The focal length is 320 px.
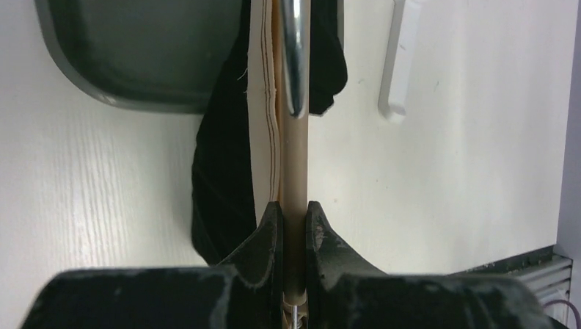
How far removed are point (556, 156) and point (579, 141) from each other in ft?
0.328

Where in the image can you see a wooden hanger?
(293,159)

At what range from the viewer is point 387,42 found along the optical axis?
422 mm

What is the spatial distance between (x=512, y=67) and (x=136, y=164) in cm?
59.7

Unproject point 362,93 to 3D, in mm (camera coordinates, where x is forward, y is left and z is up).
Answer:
(416, -95, 93)

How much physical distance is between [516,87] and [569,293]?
503 millimetres

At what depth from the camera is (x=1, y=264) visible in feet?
0.943

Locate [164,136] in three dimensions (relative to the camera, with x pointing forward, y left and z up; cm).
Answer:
(32.9, 12.9, 2.9)

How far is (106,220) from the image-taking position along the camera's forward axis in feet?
1.037

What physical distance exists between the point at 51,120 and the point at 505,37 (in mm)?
640

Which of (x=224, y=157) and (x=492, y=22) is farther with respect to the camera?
(x=492, y=22)

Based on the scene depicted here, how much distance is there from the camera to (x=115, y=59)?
303 mm

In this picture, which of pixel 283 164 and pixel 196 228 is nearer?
pixel 283 164

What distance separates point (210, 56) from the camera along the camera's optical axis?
335 millimetres

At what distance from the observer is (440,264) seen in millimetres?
506

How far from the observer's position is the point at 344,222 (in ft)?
1.393

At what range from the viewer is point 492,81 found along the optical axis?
0.512m

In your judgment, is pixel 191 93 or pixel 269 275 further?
pixel 191 93
